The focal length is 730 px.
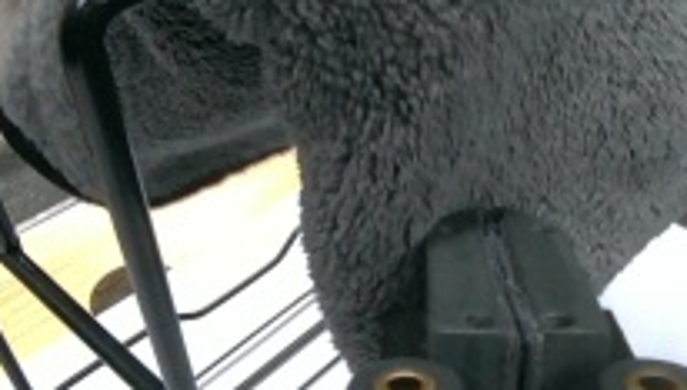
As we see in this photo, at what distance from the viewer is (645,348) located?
1.197ft

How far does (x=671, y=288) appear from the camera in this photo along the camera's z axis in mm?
398

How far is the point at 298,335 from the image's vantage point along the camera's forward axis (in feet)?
1.200

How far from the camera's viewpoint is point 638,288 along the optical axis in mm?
396

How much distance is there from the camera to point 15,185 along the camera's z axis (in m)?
1.353

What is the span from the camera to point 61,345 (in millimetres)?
359

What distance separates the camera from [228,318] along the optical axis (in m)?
0.374

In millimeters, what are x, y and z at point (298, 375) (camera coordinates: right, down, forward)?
(-21, 87, 349)

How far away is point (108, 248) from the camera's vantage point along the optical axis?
42.4 cm

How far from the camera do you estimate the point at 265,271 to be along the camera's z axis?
39.7cm

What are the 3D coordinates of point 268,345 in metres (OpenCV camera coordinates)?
(-0.036, 0.074, 0.361)
